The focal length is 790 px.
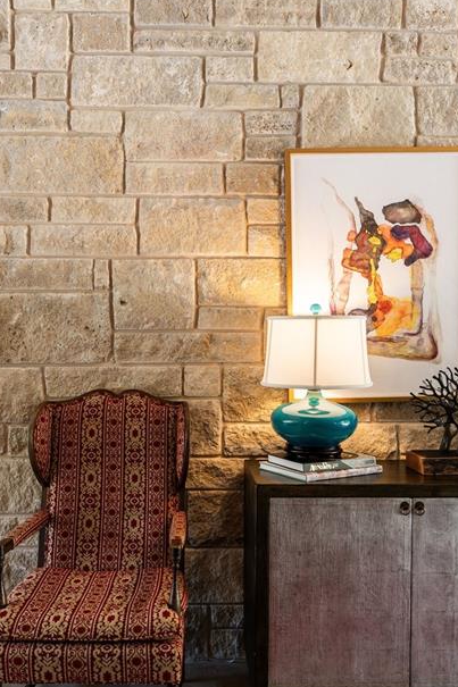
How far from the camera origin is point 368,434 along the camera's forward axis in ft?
10.3

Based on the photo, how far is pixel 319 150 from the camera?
307 cm

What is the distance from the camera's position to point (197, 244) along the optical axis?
10.1ft

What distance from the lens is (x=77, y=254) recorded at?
3063mm

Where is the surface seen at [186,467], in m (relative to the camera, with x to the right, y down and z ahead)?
(-0.15, 0.44, 2.83)

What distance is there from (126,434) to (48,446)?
0.93 feet

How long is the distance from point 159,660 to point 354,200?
5.97 feet

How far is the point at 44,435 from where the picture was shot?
2831mm

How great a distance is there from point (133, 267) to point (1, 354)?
61 centimetres

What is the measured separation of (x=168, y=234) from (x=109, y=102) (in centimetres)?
55

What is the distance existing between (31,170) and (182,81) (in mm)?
675

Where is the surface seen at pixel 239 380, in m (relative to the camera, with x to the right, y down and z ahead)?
(0.04, 0.15, 3.10)

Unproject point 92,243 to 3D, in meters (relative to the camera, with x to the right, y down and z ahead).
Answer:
(-0.53, -0.39, 3.07)

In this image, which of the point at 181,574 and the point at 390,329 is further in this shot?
the point at 390,329

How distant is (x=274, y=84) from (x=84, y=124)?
2.45ft

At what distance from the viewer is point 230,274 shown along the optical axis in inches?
122

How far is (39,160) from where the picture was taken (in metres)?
3.05

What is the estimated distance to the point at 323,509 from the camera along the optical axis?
2550 millimetres

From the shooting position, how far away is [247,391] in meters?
3.10
